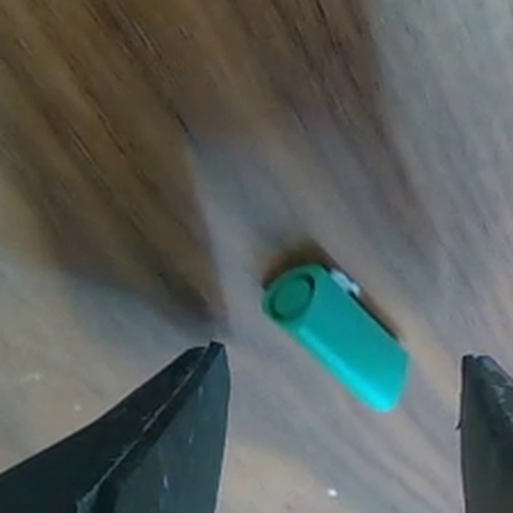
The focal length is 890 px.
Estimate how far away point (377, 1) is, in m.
0.12
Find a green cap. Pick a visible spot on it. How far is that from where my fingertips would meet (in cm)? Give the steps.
Where the fingertips would meet: pixel (339, 373), depth ~ 14.8 cm
Green cap: pixel (306, 299), depth ~ 14.4 cm
Ahead = object depth - fingertip depth = 14.4 - 14.8 = -0.4 cm
Right of the fingertips ~ -0.5 cm
Down from the fingertips ~ -1.3 cm
Total distance = sqrt(ahead**2 + right**2 + down**2) = sqrt((-0.4)**2 + (-0.5)**2 + (-1.3)**2) = 1.4 cm
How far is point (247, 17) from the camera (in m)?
0.12
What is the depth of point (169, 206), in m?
0.13
